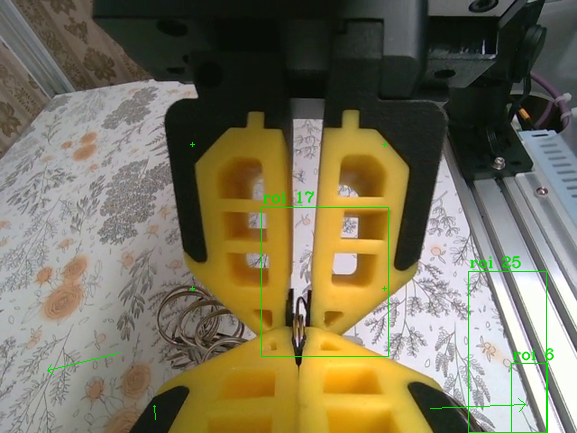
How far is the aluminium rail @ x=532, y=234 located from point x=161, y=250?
38.3 centimetres
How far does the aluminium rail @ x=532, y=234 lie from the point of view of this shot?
32.7 centimetres
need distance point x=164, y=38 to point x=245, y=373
7.6 centimetres
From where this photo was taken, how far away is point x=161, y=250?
40.0 centimetres
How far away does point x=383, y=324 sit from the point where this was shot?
30.0 centimetres
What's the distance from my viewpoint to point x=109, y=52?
71.4 centimetres
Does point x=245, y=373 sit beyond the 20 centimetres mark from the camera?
No
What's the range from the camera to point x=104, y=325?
35.0 centimetres
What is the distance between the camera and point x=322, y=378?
6.7 centimetres
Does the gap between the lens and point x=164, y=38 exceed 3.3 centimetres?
Yes
